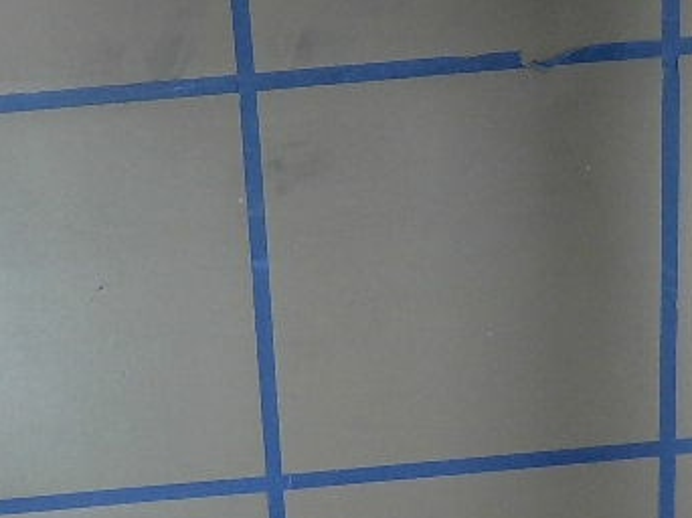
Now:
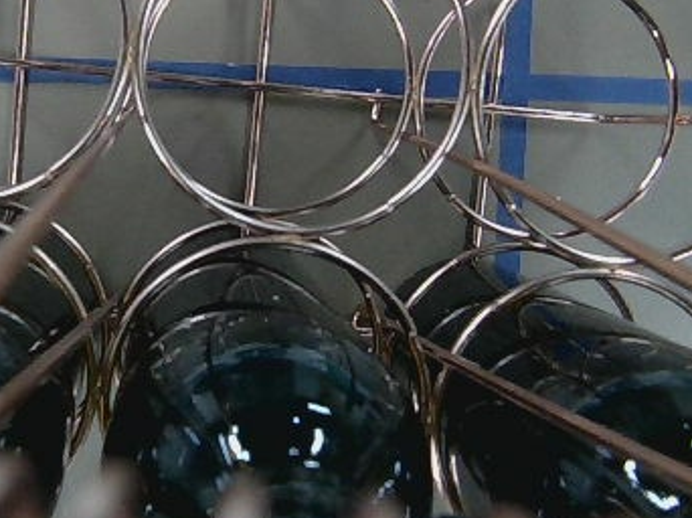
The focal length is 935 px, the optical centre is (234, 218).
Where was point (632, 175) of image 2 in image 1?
out of view
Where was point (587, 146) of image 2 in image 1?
out of view
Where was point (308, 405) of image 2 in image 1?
out of view
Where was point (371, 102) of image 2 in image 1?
out of view
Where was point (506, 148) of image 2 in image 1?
out of view
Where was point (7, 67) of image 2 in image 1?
out of view
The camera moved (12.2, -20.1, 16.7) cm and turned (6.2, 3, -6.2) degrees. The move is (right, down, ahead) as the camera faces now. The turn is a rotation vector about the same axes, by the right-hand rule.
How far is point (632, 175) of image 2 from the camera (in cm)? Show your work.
Match in image 1: out of view, so can't triangulate
Depth by eye ≈ 35.9 cm
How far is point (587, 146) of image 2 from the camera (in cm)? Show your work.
Match in image 1: out of view, so can't triangulate
Depth by eye ≈ 35.7 cm
